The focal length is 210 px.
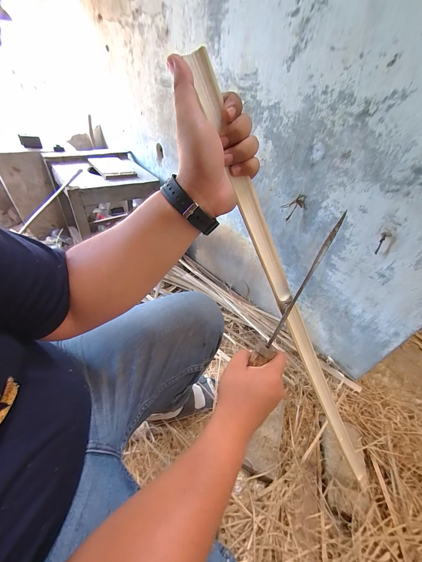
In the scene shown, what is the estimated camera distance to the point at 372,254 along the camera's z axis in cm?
55.2

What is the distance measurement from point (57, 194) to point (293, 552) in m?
1.436

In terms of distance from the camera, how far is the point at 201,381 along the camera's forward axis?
691mm

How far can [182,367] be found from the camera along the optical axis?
38.8cm

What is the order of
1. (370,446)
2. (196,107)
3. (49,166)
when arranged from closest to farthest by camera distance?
(196,107) → (370,446) → (49,166)

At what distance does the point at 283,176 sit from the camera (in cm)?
64.8

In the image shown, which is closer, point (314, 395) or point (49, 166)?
point (314, 395)

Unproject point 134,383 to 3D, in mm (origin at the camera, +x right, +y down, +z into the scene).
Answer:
(-129, 173, 357)

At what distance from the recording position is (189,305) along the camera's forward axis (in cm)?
40.9

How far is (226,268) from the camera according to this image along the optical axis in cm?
105.4

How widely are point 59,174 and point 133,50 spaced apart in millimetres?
626

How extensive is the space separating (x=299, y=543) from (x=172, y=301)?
1.960 feet

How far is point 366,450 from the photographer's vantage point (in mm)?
597

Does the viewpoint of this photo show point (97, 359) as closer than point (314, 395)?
Yes

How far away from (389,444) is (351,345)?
267 mm

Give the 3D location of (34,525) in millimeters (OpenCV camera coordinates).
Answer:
(-167, 231, 200)

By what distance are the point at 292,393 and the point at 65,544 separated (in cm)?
65.5

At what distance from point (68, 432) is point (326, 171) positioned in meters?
0.728

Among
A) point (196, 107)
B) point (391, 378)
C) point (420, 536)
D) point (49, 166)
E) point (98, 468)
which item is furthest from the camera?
point (49, 166)

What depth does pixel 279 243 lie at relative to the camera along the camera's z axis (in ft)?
2.475

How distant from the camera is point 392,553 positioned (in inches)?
17.52

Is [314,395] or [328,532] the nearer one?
[328,532]

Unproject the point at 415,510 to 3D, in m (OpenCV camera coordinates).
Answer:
(0.482, 0.540, 0.498)
